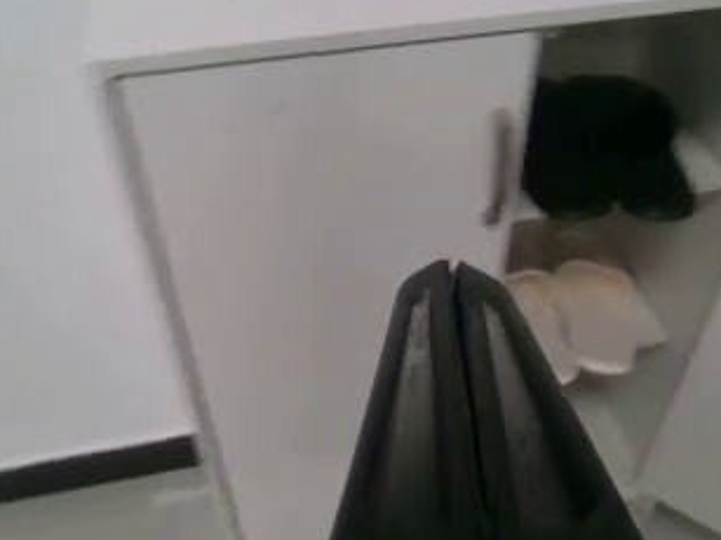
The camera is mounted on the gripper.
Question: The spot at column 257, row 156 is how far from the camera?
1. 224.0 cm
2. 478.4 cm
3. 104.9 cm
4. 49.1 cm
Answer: 4

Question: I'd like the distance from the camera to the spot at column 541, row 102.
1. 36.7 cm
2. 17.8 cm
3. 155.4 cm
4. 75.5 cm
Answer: 4

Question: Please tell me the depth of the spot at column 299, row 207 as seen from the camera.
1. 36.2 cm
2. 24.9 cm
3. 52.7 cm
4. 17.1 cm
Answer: 3

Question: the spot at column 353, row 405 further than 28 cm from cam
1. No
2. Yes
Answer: 2

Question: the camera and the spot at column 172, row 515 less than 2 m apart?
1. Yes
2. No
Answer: 1

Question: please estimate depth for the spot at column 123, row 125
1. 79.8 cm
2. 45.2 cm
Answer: 2

